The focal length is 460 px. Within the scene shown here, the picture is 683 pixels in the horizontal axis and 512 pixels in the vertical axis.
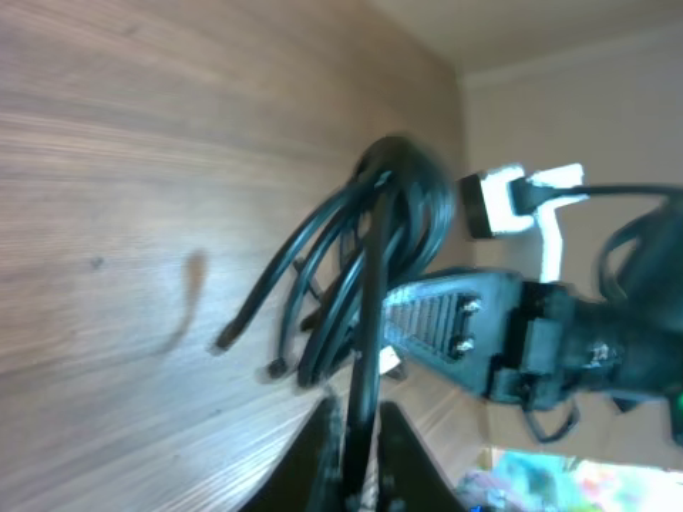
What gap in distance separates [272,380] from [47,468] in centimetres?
19.5

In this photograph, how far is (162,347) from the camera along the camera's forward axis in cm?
35.4

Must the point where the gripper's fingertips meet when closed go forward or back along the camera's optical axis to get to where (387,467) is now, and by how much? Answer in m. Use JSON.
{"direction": "back", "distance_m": 0.028}

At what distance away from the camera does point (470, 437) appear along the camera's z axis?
87.4 centimetres

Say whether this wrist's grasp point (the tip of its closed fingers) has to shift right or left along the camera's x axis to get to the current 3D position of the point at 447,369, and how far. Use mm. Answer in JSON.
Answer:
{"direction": "right", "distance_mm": 51}

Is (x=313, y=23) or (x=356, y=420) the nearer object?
(x=356, y=420)

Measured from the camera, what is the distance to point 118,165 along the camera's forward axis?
33.5 cm

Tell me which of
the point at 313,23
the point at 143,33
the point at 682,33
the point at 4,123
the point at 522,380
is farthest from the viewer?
the point at 682,33

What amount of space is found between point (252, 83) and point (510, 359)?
352 mm

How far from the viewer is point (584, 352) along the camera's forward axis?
9.54 inches

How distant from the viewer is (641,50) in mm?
756

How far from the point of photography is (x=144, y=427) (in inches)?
13.30

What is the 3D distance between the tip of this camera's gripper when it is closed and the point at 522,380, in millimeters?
160

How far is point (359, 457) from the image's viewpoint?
0.269 feet

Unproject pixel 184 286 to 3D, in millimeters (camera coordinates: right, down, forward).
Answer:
(-124, 24, 372)

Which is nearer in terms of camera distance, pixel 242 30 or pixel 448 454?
pixel 242 30

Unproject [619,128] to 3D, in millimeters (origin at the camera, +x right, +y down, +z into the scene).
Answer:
(489, -224, 783)

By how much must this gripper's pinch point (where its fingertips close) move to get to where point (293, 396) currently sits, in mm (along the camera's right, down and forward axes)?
(-52, 108, 376)

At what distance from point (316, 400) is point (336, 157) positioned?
0.923 feet

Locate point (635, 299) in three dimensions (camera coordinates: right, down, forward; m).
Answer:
(0.163, 0.024, 0.247)

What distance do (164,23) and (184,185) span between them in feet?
0.422

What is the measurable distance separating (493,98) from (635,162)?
0.943ft

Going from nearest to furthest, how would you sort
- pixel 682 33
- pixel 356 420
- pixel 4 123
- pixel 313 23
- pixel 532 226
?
1. pixel 356 420
2. pixel 532 226
3. pixel 4 123
4. pixel 313 23
5. pixel 682 33

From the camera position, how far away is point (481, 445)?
924 millimetres

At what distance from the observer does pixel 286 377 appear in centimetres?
46.3

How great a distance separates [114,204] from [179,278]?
7.4 cm

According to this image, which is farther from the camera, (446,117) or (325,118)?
(446,117)
